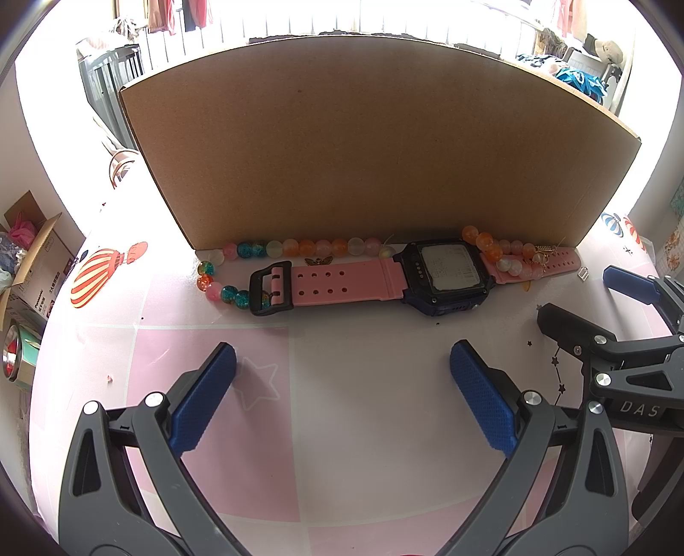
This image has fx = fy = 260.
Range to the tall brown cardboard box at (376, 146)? 109 millimeters.
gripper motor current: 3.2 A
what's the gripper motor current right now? 3.2 A
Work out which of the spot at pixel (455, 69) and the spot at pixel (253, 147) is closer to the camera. The spot at pixel (455, 69).
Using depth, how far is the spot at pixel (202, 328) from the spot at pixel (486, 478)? 183 millimeters.
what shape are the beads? the beads are round, like little balls.
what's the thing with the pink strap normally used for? telling the time
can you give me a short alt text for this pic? a gripper reaches toward a pink-strapped digital watch and some colourful beads in front of a brown cardboard box.
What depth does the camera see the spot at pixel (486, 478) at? 89 millimeters.
